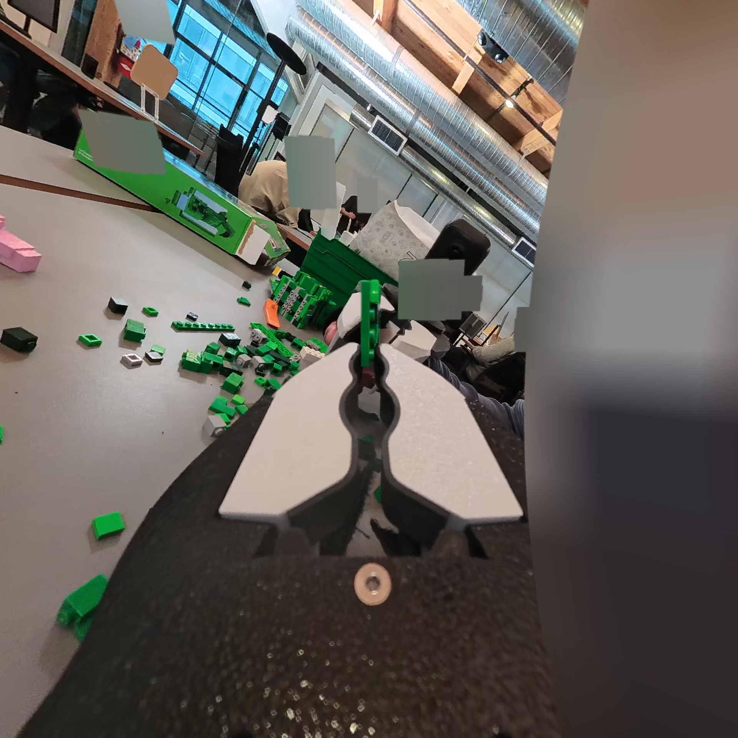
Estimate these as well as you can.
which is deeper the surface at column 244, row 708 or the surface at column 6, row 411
the surface at column 6, row 411
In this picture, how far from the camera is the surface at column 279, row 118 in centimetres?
approximately 457.0 centimeters
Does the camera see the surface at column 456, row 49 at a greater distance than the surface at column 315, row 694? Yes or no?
yes
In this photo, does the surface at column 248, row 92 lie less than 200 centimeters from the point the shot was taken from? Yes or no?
no
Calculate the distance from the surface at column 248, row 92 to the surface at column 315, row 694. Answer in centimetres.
approximately 683.9 centimeters
